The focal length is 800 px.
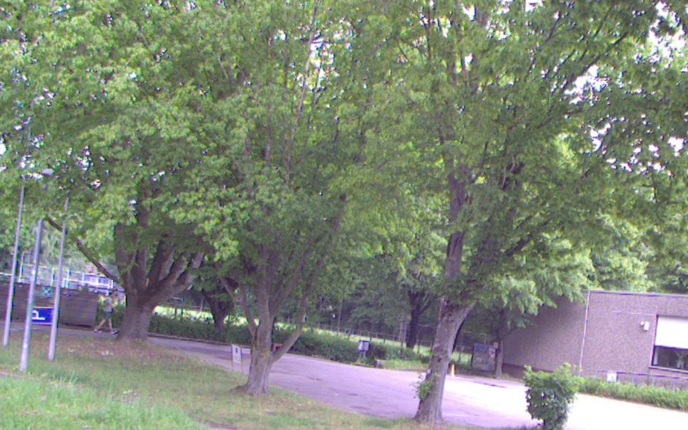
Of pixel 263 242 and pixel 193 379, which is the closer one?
pixel 263 242

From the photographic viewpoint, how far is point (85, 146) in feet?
51.8

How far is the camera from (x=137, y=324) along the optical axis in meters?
26.3

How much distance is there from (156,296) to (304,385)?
631cm

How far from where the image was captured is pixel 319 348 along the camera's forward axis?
43.7 meters

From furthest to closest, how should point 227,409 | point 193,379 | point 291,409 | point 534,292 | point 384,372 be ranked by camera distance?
point 534,292 > point 384,372 > point 193,379 > point 291,409 > point 227,409

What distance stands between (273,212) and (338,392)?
6.95m

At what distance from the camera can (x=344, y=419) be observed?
50.1 feet

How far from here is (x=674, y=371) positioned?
103 ft

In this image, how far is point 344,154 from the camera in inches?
705

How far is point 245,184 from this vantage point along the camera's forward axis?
52.1 feet

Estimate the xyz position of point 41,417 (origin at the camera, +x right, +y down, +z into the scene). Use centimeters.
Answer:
(-241, 157, 665)

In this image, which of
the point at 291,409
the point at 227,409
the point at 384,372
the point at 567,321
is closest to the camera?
the point at 227,409

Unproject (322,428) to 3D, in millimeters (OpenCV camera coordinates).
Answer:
(-398, 3557, 13796)

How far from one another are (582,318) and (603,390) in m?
5.39

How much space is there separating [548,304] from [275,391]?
19819mm

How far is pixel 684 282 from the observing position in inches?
2315

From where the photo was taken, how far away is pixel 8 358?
1915 centimetres

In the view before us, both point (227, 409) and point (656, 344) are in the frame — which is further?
point (656, 344)

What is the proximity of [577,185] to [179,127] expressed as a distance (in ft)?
22.7

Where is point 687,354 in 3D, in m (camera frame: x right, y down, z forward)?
(14.21, 5.42, 31.47)

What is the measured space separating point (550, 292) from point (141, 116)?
27.9 meters

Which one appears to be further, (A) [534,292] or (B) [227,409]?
(A) [534,292]
